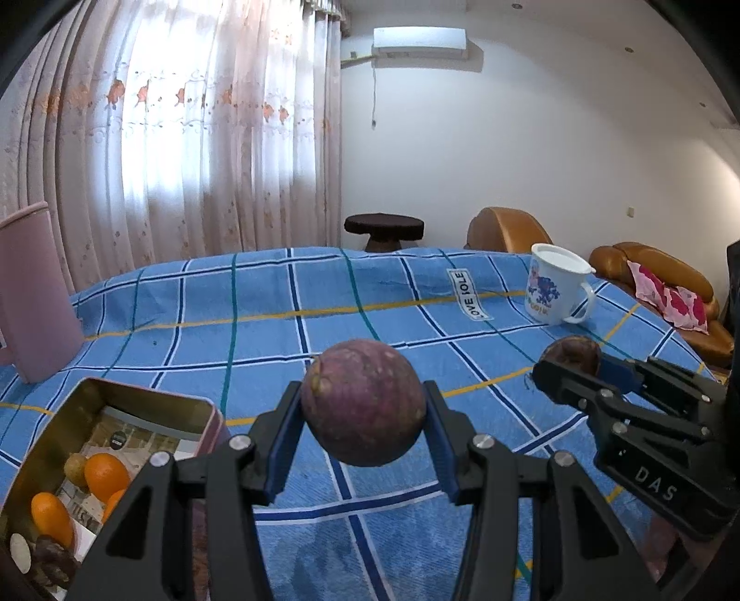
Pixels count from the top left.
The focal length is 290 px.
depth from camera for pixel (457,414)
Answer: About 9.1 cm
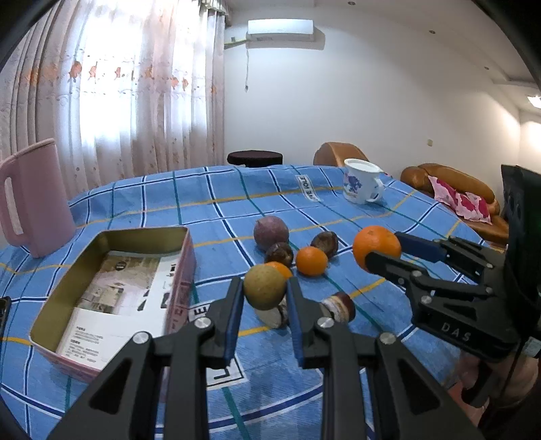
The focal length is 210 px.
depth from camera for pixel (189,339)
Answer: About 6.6 cm
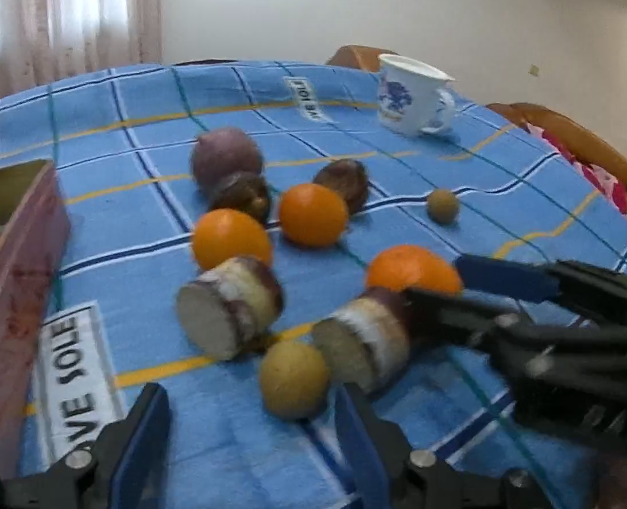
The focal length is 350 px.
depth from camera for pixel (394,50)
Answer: About 221.1 cm
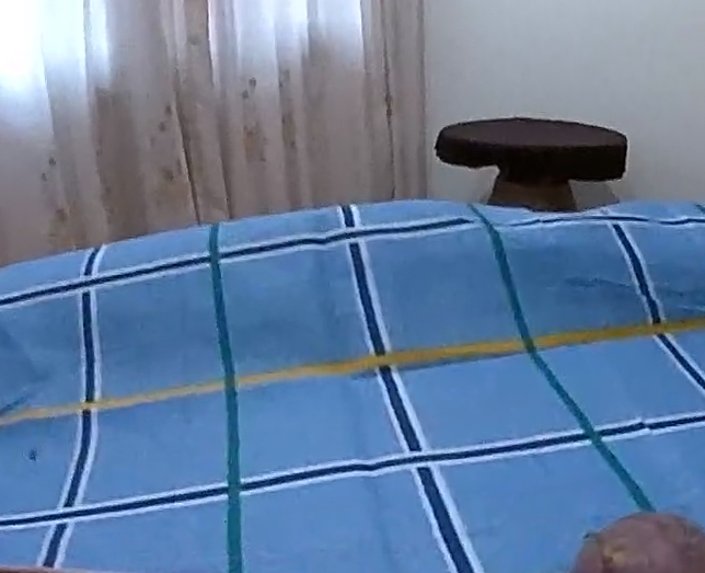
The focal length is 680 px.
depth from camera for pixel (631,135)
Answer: About 229.7 cm
